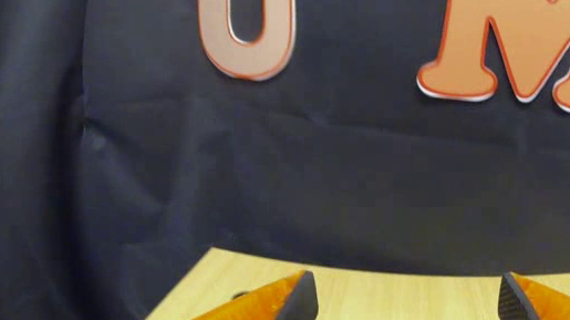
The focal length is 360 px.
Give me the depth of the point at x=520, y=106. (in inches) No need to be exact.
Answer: Looks like 16 in.
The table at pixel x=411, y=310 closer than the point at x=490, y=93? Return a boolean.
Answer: False
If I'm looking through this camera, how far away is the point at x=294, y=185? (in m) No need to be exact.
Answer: It's roughly 0.65 m from the lens.
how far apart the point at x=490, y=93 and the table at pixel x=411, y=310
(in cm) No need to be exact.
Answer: I'd say 44 cm.
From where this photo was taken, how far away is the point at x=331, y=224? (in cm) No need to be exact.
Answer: Depth: 65 cm.
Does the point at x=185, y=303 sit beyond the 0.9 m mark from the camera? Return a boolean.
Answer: False
